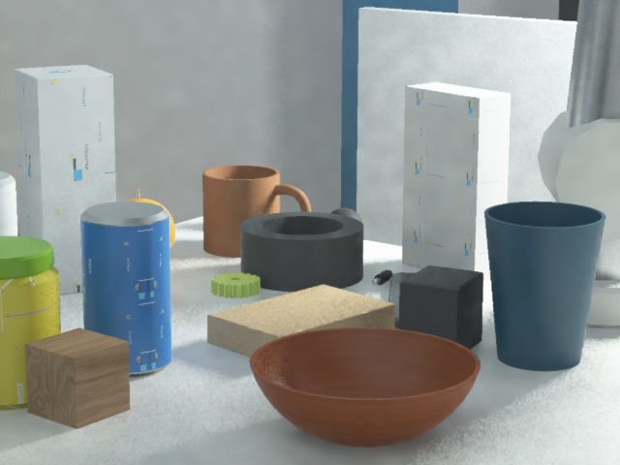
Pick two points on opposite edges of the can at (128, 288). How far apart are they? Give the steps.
Actual size ≈ 6.5 cm
Opposite edges: (83, 290), (170, 288)
Size in pixels = √((170 - 83)² + (290 - 288)²) = 87 px
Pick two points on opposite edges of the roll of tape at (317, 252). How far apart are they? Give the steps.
Actual size ≈ 11.1 cm
Opposite edges: (240, 252), (362, 252)
Size in pixels = 362 - 240 = 122 px
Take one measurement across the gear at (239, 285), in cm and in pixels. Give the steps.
Actual size ≈ 4.3 cm
Opposite edges: (211, 285), (260, 285)
Size in pixels = 260 - 211 = 49 px
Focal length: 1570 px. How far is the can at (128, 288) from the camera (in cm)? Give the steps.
Depth = focal length × actual size / size in pixels = 1570 × 6.5 / 87 = 117.3 cm
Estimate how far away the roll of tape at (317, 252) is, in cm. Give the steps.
Depth = focal length × actual size / size in pixels = 1570 × 11.1 / 122 = 142.8 cm
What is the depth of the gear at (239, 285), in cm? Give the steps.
Depth = focal length × actual size / size in pixels = 1570 × 4.3 / 49 = 137.8 cm
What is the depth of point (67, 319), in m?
1.320
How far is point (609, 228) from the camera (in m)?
1.288
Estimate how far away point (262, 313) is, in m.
1.255
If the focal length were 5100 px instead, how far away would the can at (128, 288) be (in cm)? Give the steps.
Depth = focal length × actual size / size in pixels = 5100 × 6.5 / 87 = 381.0 cm
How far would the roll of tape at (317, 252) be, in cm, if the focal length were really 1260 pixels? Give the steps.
Depth = focal length × actual size / size in pixels = 1260 × 11.1 / 122 = 114.6 cm
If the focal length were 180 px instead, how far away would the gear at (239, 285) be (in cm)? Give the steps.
Depth = focal length × actual size / size in pixels = 180 × 4.3 / 49 = 15.8 cm
